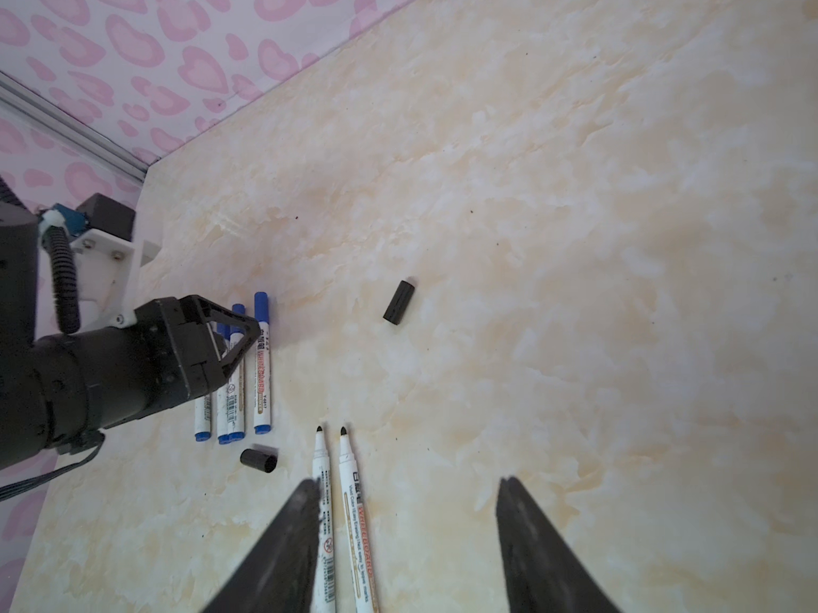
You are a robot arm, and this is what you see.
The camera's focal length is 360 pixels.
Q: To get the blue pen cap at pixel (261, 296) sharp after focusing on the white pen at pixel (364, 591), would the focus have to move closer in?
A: No.
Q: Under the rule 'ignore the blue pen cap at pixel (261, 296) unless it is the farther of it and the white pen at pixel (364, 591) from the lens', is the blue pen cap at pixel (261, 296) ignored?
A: No.
